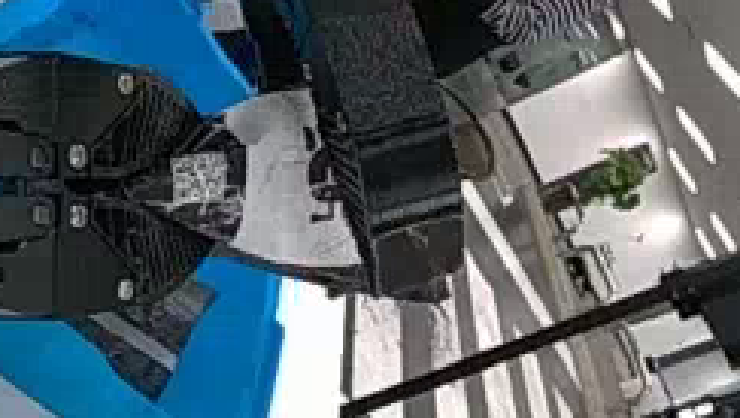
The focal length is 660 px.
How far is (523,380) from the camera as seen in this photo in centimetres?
469.8

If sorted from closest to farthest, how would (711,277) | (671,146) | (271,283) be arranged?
(271,283) < (711,277) < (671,146)

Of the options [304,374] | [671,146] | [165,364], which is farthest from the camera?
[671,146]

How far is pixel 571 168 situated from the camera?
668.9cm

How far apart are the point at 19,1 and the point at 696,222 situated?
697.1cm

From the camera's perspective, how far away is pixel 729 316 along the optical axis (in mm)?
1707

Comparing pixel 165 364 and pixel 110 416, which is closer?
pixel 110 416

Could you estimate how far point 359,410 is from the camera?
204.4cm

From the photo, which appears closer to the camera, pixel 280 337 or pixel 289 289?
pixel 280 337

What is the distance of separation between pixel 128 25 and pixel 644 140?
6.73 metres

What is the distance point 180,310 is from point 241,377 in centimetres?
5.6

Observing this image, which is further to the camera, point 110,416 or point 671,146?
point 671,146

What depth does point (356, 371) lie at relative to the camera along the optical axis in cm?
253.6

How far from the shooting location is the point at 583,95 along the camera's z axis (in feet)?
21.69

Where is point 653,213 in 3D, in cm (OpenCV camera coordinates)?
(287.3, 4.7, 649.1)

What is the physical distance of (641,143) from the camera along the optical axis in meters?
6.51

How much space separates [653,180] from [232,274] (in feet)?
22.05

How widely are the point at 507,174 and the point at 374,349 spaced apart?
4.40 metres

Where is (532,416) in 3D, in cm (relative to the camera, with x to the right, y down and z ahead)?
(112.8, 143.8, 454.9)

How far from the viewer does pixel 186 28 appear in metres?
0.50

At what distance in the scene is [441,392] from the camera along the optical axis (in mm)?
3189

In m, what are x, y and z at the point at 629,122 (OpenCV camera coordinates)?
(2.651, -0.883, 6.531)

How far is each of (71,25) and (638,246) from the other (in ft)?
22.17
